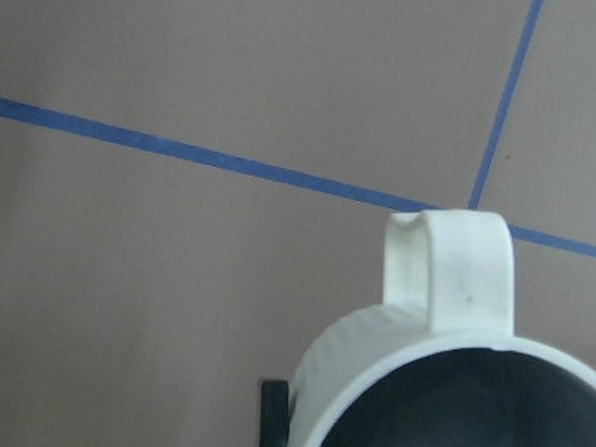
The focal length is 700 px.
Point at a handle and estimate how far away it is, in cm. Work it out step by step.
Position in the image: (448, 266)
Edges: (447, 331), (451, 211)
Apparent span = √((451 - 447)² + (331 - 211)²) = 120 px
Real span ≈ 2.6 cm
Distance = focal length × real span / apparent span = 700 × 2.6 / 120 = 15.2 cm
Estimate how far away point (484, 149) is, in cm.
53.9
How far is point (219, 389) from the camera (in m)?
0.471
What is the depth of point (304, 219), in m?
0.474
